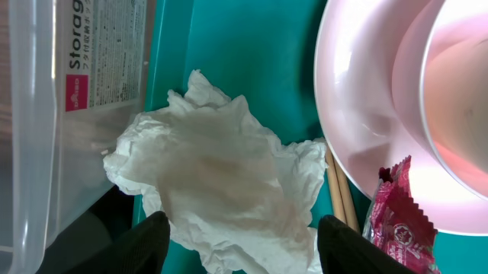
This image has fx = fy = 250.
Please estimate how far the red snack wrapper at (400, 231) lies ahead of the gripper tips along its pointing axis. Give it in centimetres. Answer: 1.0
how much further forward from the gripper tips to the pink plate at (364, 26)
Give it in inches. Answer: 2.7
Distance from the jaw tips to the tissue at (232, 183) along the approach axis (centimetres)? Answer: 2.4
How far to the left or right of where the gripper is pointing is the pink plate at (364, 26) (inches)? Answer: right by 2.4
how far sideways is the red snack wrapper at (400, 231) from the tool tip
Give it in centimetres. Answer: right by 7.1
